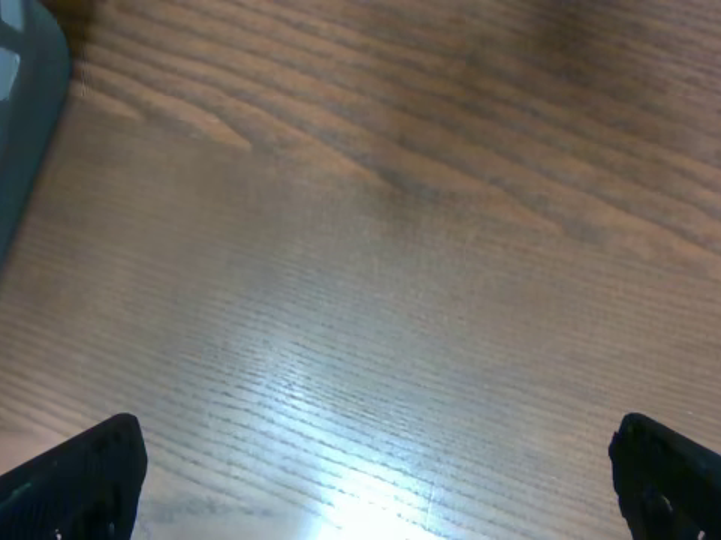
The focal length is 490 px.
how far away is pixel 541,221 from the camera in this shot
Roughly is fine.

Approximately 0.24m

Is pixel 476,63 less than 0.3m from the camera?

Yes

Say the depth of pixel 479,135. Roughly is fine.

Approximately 0.24m

